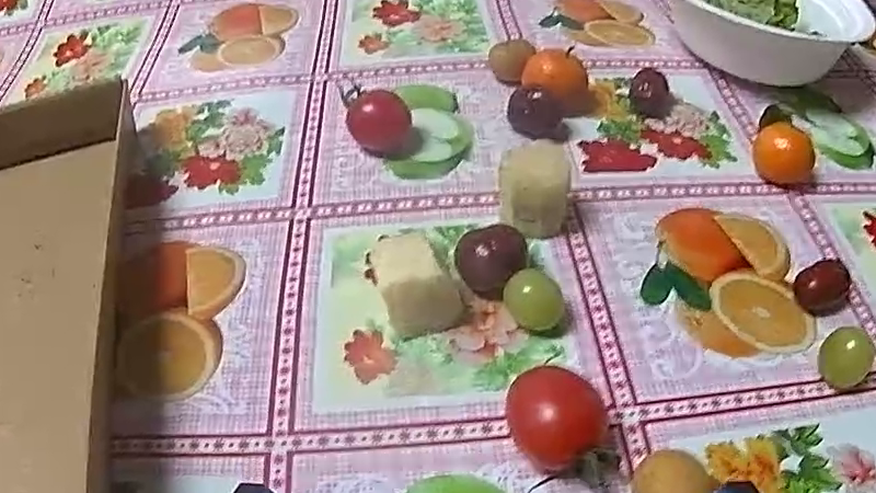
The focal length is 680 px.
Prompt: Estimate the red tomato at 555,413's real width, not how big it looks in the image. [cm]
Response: 3.0

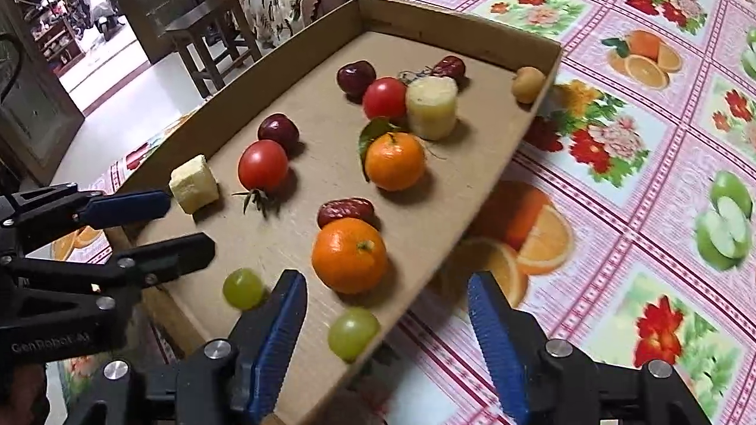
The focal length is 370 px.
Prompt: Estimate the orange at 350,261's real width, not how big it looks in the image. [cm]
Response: 3.5

